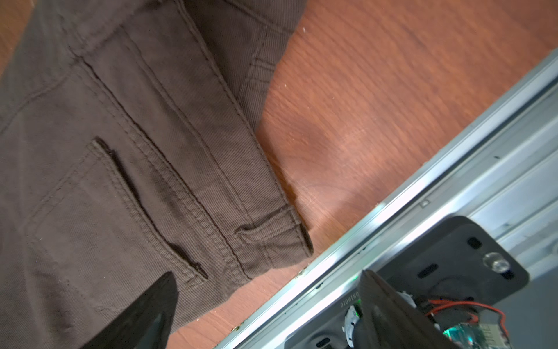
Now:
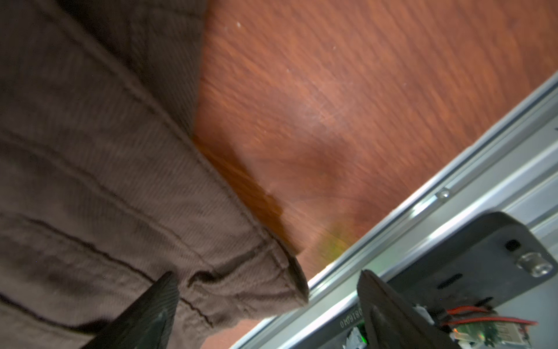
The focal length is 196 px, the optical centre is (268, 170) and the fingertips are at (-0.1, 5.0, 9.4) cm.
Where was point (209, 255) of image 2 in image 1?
[252, 210]
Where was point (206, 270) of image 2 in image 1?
[248, 223]
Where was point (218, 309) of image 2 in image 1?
[249, 259]
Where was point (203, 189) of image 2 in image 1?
[257, 164]
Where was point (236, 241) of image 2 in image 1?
[269, 202]
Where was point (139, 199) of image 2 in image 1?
[225, 164]
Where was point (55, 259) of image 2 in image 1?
[174, 193]
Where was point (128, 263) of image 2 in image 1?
[205, 208]
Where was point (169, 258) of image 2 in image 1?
[228, 209]
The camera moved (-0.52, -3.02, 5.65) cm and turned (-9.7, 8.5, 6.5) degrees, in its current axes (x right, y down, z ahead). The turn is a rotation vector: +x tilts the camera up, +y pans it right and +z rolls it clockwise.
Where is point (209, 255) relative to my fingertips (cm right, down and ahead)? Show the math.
Same point in image 1: (252, 210)
Lens distortion: small
Corrected for the turn = (252, 210) rotated by (9.7, -8.5, -6.5) degrees = (226, 180)
Disparity in y = 180 - 255 = -75 px
Pixels from centre = 180 - 170 = 10 px
Depth = (focal length × move down - pixels from centre × move ahead) / disparity = (196 × (-3.02) - 10 × 5.65) / (-75) = (-591.92 - 56.5) / (-75) = -648.42 / (-75) = 8.6 cm
Right of the camera ≈ -2.6 cm
Down from the camera ≈ 3.5 cm
From the fingertips = (right, down, depth) - fingertips = (-2.6, 3.5, 8.6) - (-0.1, 5.0, 9.4) = (-2.5, -1.5, -0.8) cm
Between the fingers? maybe
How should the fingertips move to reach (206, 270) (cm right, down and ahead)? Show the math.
Same point in image 1: (248, 223)
Lens distortion: small
Corrected for the turn = (248, 223) rotated by (9.7, -8.5, -6.5) degrees = (223, 193)
Disparity in y = 193 - 270 = -77 px
Pixels from centre = 193 - 170 = 23 px
Depth = (focal length × move down - pixels from centre × move ahead) / disparity = (196 × (-3.02) - 23 × 5.65) / (-77) = (-591.92 - 129.95) / (-77) = -721.87 / (-77) = 9.4 cm
Right of the camera ≈ -3.0 cm
Down from the camera ≈ 4.5 cm
From the fingertips = (right, down, depth) - fingertips = (-3.0, 4.5, 9.4) - (-0.1, 5.0, 9.4) = (-2.9, -0.5, 0.0) cm
Between the fingers? maybe
